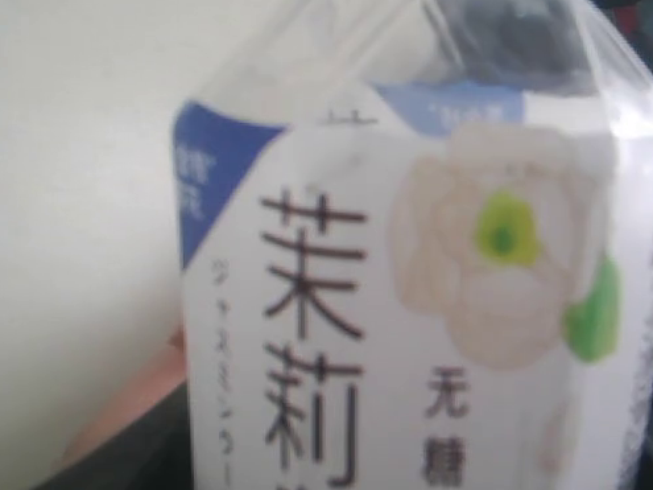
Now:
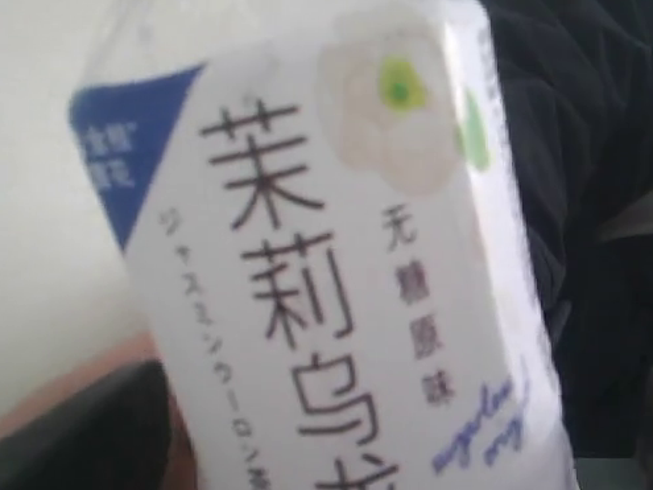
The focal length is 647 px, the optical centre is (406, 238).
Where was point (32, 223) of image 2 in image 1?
[30, 272]
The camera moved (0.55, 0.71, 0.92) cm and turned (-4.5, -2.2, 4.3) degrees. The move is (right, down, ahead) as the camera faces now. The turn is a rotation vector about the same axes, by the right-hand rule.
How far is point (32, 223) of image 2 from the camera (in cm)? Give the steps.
In image 1: (30, 272)
Lens distortion: small
Without the rotation = (30, 272) rotated by (4.5, 2.2, -4.3) degrees = (65, 248)
Parallax in x = 65 - 32 = 33 px
Pixels from centre = 65 - 406 = -341 px
Depth = (focal length * move right - pixels from centre * move ahead) / parallax = (647 * 0.55 - (-341) * 0.92) / 33 = (355.85 - (-313.72)) / 33 = 669.57 / 33 = 20.3 cm
